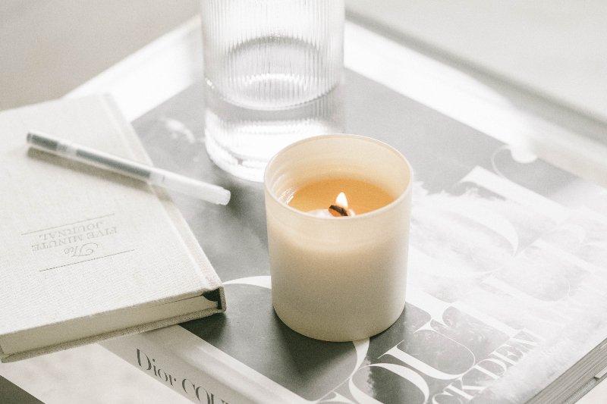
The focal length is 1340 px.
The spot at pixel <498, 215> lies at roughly 83.5 centimetres from the camera.
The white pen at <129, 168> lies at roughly 84.4 centimetres from the camera.
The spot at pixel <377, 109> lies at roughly 93.6 centimetres from the camera.
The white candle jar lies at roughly 70.9 centimetres from the camera.
